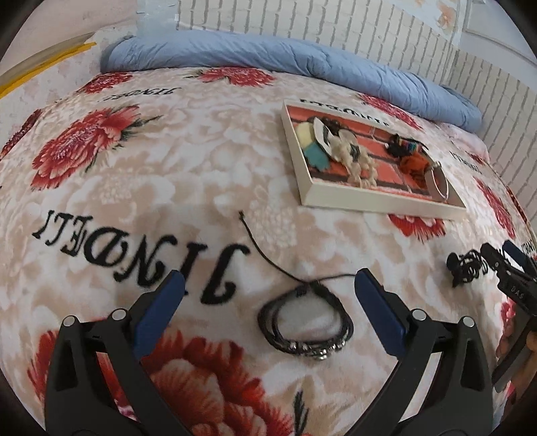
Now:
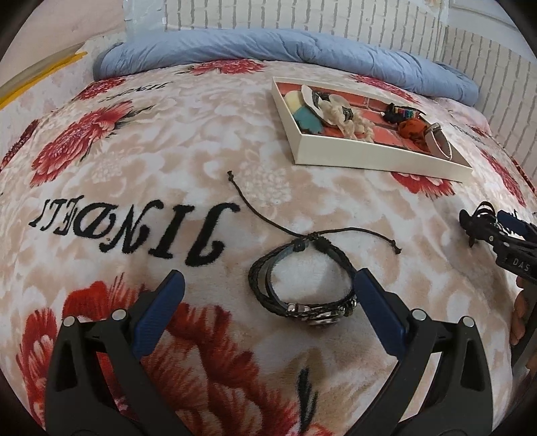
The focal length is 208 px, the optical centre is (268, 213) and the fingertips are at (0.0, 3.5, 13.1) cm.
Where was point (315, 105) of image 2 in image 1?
[325, 141]
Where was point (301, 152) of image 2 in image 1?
[309, 197]
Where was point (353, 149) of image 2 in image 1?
[356, 196]
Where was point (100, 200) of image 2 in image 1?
[110, 224]
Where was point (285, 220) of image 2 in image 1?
[290, 265]
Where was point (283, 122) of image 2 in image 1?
[292, 156]
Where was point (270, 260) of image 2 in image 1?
[276, 304]
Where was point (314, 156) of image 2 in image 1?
[320, 201]
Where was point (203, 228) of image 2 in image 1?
[216, 267]
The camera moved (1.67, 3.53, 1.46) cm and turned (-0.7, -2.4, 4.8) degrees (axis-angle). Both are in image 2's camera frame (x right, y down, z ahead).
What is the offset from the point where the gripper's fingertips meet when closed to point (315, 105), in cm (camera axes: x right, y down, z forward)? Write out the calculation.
Same point in image 1: (325, 141)
Lens distortion: too large to triangulate
Depth ≈ 23.9 cm
Right of the camera ≈ 6.2 cm
Down from the camera ≈ -14.0 cm
From the fingertips = (right, down, depth) - fingertips = (6.2, -14.0, 23.9) - (0.0, 3.5, 13.1) = (6.2, -17.5, 10.8) cm
Would the fingertips close on that exact spot? no
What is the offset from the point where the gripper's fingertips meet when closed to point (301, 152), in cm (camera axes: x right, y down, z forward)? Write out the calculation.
Same point in image 1: (309, 197)
Lens distortion: small
With the camera's turn undone = (309, 197) rotated by (0.7, 2.4, -4.8) degrees = (317, 191)
Disparity in y = 191 - 152 = 39 px
Pixels from centre = 191 - 213 = -22 px
Depth = (focal length * move down - pixels from centre * move ahead) / disparity = (208 * 3.53 - (-22) * 1.46) / 39 = (734.24 - (-32.12)) / 39 = 766.36 / 39 = 19.7 cm
Right of the camera ≈ 3.2 cm
Down from the camera ≈ -6.0 cm
From the fingertips = (right, down, depth) - fingertips = (3.2, -6.0, 19.7) - (0.0, 3.5, 13.1) = (3.2, -9.5, 6.6) cm
Would the fingertips close on that exact spot? no
